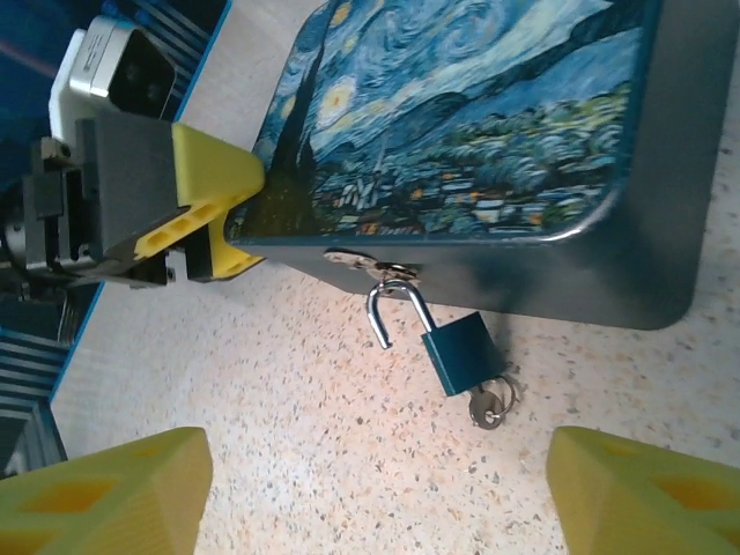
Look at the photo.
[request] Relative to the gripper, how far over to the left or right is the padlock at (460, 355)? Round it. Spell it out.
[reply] Right three centimetres.
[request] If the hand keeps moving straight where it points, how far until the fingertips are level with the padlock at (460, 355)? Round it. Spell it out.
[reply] Six centimetres.
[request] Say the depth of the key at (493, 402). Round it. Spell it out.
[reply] Seventeen centimetres.
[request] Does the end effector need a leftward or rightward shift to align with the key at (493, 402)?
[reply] Right.
